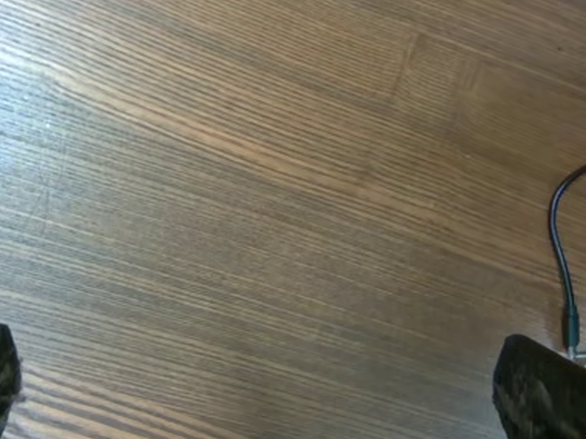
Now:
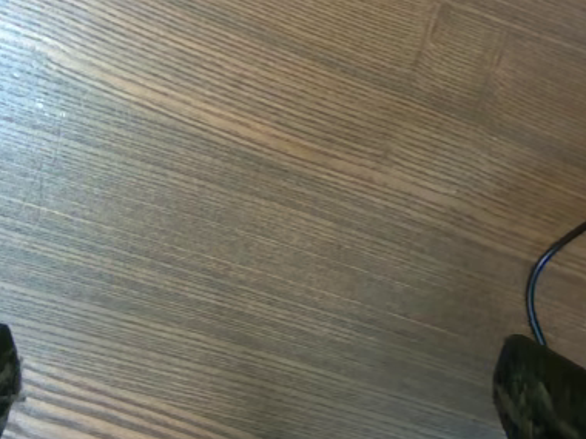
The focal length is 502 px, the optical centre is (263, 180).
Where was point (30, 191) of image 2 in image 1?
[36, 205]
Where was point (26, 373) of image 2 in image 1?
[29, 378]
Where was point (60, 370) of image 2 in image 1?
[63, 375]
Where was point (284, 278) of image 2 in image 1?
[275, 286]
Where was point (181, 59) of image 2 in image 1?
[179, 83]
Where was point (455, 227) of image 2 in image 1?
[434, 238]
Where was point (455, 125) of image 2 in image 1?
[432, 144]
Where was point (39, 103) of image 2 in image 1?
[46, 124]
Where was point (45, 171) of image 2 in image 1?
[51, 187]
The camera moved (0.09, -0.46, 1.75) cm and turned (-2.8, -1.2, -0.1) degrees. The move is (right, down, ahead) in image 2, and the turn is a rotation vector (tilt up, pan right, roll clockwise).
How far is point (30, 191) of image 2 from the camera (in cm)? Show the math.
Same point in image 1: (36, 205)
Lens distortion: small
With the camera's turn undone = (36, 205) rotated by (2.8, 1.2, 0.1) degrees = (49, 180)
Parallax in x = 49 - 30 = 19 px
Pixels from centre = 49 - 263 = -214 px
Depth = (focal length * move right - pixels from centre * move ahead) / parallax = (502 * 0.09 - (-214) * 1.75) / 19 = (45.18 - (-374.5)) / 19 = 419.68 / 19 = 22.1 cm
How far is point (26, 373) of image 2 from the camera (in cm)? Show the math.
Same point in image 1: (29, 378)
Lens distortion: small
With the camera's turn undone = (29, 378) rotated by (2.8, 1.2, 0.1) degrees = (45, 348)
Parallax in y = 348 - 373 = -25 px
Pixels from centre = 348 - 180 = 168 px
Depth = (focal length * move down - pixels from centre * move ahead) / parallax = (502 * (-0.46) - 168 * 1.75) / (-25) = (-230.92 - 294) / (-25) = -524.92 / (-25) = 21.0 cm
